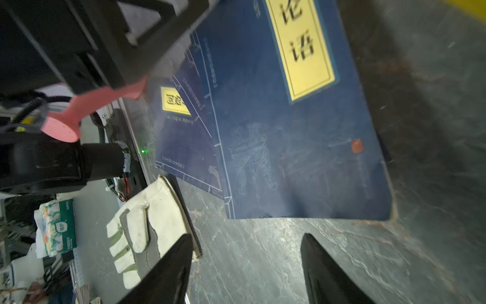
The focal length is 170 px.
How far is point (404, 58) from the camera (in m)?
0.125
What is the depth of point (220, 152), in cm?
17.1
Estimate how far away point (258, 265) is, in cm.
19.3
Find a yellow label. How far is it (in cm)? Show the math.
Pixel: (304, 54)
Endpoints: (279, 50), (324, 39)
Apparent span = √((324 - 279)² + (50 - 39)²) = 46 px
True span ≈ 3.1 cm
Distance = focal length · true span / apparent span = 170 · 3.1 / 46 = 11.5 cm
